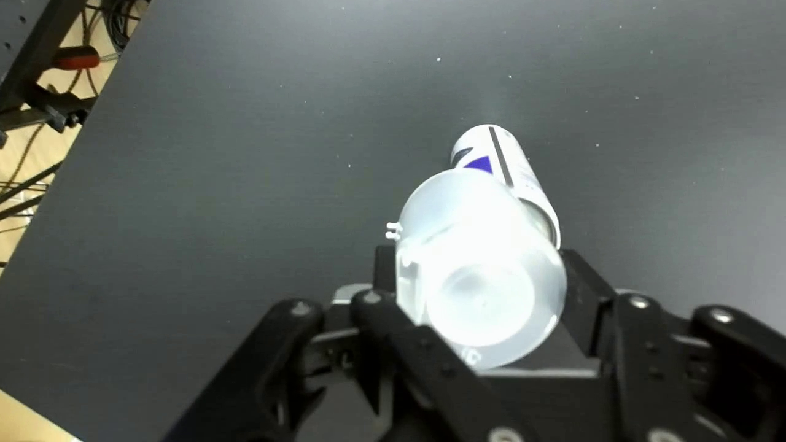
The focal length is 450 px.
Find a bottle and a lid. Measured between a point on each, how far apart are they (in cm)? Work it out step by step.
Bottle: at (505, 160), depth ≈ 28.4 cm
Lid: at (484, 270), depth ≈ 14.7 cm
Offset across the image ≈ 6.8 cm
Depth offset = 28.4 − 14.7 = 13.7 cm
Total distance = √(offset across the image² + depth offset²) = √(6.8² + 13.7²) = 15.3 cm
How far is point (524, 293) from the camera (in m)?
0.150
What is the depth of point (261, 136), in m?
0.414
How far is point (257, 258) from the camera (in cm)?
46.9
